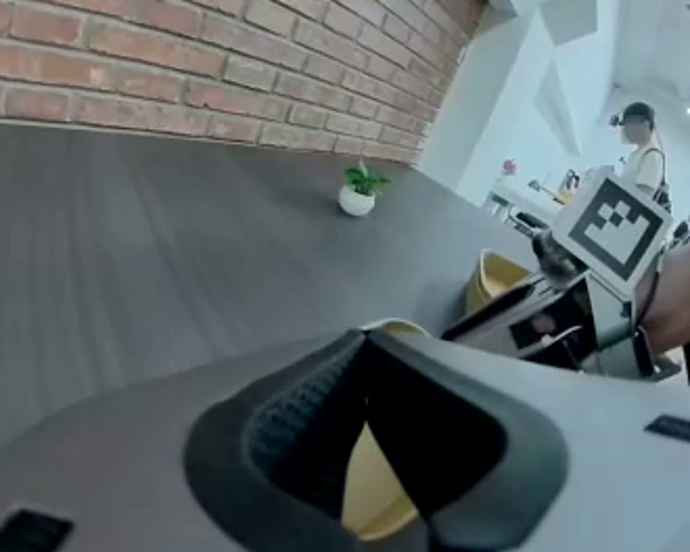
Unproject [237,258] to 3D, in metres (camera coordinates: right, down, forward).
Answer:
(-0.115, -0.016, 0.334)

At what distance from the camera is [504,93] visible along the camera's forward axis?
34.76 inches

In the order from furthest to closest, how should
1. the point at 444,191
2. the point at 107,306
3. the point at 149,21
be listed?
1. the point at 444,191
2. the point at 149,21
3. the point at 107,306

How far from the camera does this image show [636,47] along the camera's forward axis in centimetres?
238.0

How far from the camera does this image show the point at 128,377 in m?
0.195

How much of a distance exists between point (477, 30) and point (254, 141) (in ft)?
3.035

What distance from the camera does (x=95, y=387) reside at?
177 mm

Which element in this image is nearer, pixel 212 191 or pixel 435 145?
pixel 212 191

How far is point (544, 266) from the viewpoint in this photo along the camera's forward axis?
23.5 centimetres

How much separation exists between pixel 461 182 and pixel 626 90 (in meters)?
5.440

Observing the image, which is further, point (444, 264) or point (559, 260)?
point (444, 264)

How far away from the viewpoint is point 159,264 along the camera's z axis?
28.0 centimetres

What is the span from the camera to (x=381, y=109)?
2.694ft

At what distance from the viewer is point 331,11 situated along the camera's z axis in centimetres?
50.9

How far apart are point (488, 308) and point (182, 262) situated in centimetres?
28.5

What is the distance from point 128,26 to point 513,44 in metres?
1.112

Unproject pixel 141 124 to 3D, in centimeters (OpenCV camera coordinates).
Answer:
(-36.0, -23.9, 44.8)

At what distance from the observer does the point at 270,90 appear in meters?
0.564

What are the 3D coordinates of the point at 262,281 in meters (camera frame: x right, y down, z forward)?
(-0.083, 0.007, 0.324)

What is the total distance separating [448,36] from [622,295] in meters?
1.010

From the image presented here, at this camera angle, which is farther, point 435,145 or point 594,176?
point 435,145

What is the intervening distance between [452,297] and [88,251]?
427 millimetres

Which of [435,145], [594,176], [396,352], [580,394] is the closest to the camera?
[580,394]
